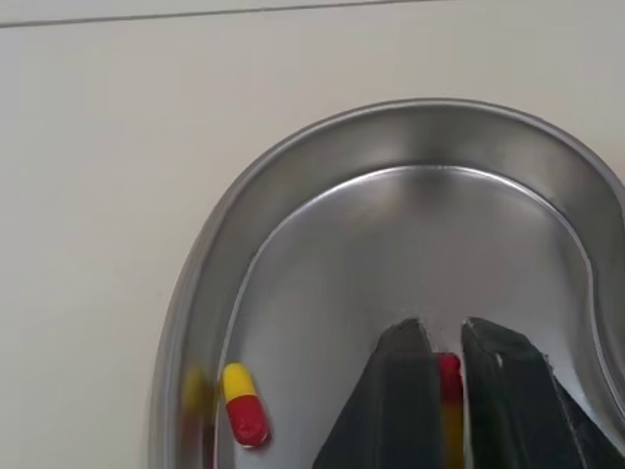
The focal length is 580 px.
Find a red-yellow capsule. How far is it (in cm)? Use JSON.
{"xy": [242, 405], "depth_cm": 12.9}
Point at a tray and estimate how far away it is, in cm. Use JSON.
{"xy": [440, 213], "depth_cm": 17.4}
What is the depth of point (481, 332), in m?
0.090
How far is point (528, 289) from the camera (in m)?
0.159
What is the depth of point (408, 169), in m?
0.183
